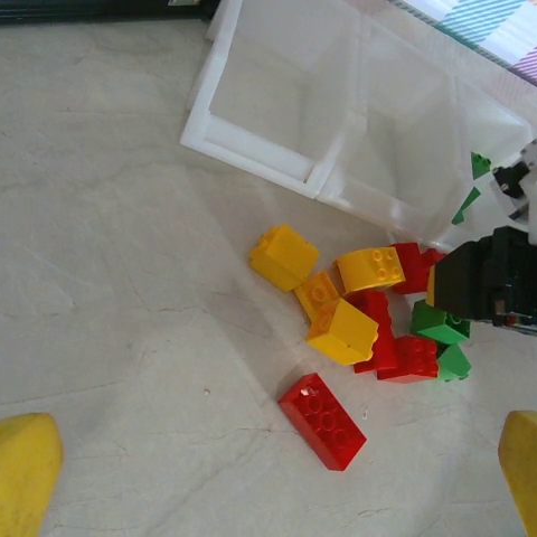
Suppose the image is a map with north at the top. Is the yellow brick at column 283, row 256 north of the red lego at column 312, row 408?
Yes.
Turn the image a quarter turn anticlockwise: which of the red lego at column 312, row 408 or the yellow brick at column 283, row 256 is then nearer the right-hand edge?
The red lego.
